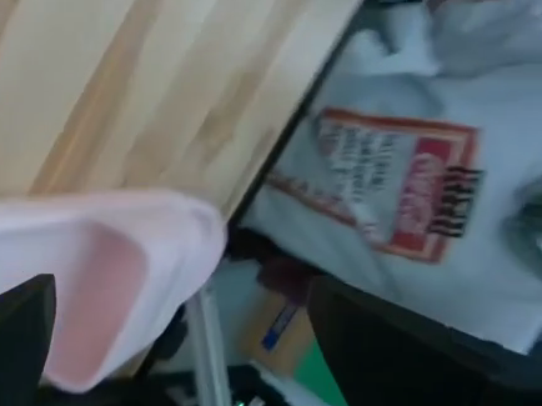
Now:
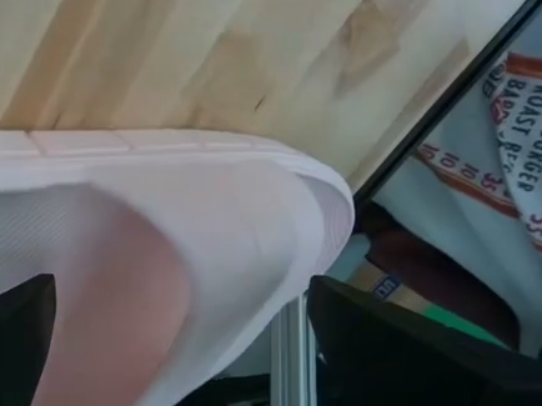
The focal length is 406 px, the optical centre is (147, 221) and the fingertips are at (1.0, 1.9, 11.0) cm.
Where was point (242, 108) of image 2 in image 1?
[151, 176]
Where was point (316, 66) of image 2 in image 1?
[189, 150]
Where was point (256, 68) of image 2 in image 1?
[155, 155]
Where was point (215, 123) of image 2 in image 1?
[137, 185]
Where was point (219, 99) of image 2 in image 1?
[137, 173]
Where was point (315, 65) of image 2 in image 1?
[188, 149]
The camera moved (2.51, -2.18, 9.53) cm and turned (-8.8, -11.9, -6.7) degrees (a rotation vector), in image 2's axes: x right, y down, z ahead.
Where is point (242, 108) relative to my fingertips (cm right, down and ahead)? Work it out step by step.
In image 1: (151, 176)
Lens distortion: small
Without the rotation = (151, 176) rotated by (8.8, 11.9, 6.7) degrees = (248, 115)
Disparity in y = 115 - 108 = 7 px, too small to triangulate
Estimated depth ~ 14.8 cm
Right of the camera = (x - centre x) * depth / focal length = (242 - 147) * 14.8 / 406 = 3.5 cm
Down from the camera = (y - centre y) * depth / focal length = (108 - 221) * 14.8 / 406 = -4.1 cm
Offset = (right, down, depth) - fingertips = (3.5, -4.1, 14.8) - (1.0, 1.9, 11.0) = (2.5, -6.0, 3.8) cm
Between the fingers? no
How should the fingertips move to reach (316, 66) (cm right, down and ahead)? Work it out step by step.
In image 1: (189, 150)
Lens distortion: small, but the point shifts too little to triangulate reliably
Estimated depth ~ 15.9 cm
Right of the camera = (x - centre x) * depth / focal length = (316 - 147) * 15.9 / 406 = 6.6 cm
Down from the camera = (y - centre y) * depth / focal length = (66 - 221) * 15.9 / 406 = -6.1 cm
Offset = (right, down, depth) - fingertips = (6.6, -6.1, 15.9) - (1.0, 1.9, 11.0) = (5.6, -8.0, 4.9) cm
Between the fingers? no
